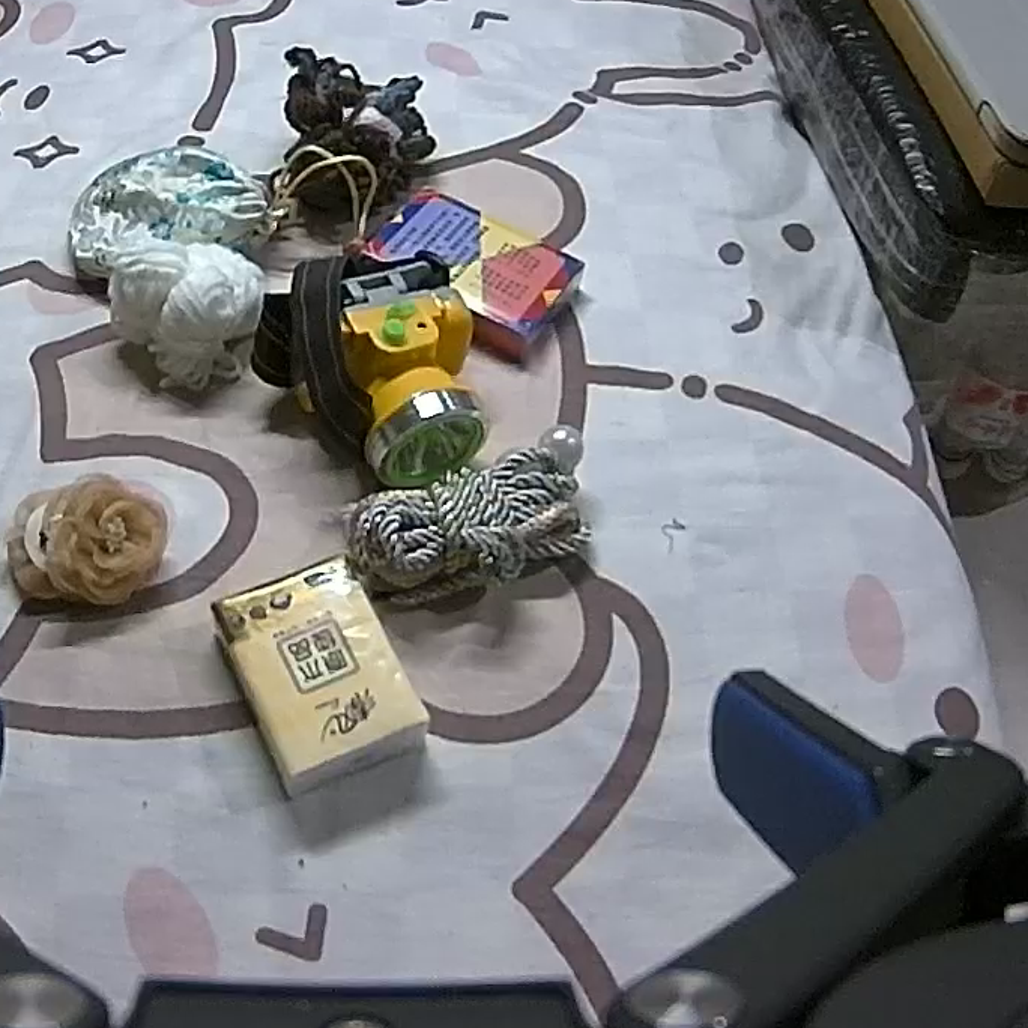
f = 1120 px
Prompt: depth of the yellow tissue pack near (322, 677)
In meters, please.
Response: About 0.381 meters.

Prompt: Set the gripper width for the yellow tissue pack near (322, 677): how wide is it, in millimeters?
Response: About 53 millimeters.

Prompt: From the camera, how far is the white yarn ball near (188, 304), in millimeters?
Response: About 464 millimeters.

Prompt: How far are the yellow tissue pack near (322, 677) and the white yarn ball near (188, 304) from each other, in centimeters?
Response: About 17.0 centimeters.

